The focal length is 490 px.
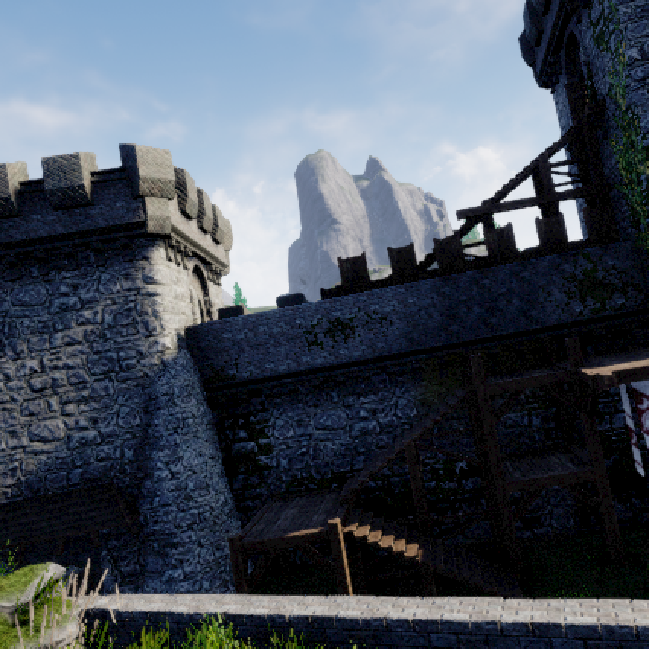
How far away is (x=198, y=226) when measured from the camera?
76.6 ft

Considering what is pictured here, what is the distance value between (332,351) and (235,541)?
748 cm

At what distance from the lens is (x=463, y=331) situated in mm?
18059

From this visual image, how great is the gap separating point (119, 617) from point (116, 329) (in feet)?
39.3

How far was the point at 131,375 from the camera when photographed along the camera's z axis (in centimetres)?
1876

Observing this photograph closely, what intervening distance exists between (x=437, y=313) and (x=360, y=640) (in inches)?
515

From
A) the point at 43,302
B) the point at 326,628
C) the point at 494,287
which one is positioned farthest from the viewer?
the point at 43,302

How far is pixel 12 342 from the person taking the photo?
18972 mm

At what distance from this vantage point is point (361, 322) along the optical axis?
61.9 feet

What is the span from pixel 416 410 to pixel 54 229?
14.9 m

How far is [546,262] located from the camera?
57.3ft

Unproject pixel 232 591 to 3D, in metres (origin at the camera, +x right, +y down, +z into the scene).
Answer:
(-3.11, 9.32, 17.78)

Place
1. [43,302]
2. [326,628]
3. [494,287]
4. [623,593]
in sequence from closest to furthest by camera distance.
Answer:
[326,628]
[623,593]
[494,287]
[43,302]

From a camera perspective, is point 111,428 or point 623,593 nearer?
point 623,593

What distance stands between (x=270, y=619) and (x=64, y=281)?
15706 mm

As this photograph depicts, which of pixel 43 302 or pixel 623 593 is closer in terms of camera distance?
pixel 623 593

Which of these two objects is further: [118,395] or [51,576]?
[118,395]

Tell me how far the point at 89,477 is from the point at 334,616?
14585 millimetres

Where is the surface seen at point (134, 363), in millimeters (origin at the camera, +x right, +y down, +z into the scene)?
(-6827, 1389, 18783)

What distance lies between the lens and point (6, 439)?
18812 millimetres

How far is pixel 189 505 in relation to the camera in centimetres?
1775

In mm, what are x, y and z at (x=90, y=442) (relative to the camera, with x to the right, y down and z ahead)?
(-8287, 4218, 18710)

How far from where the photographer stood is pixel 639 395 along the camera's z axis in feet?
41.6
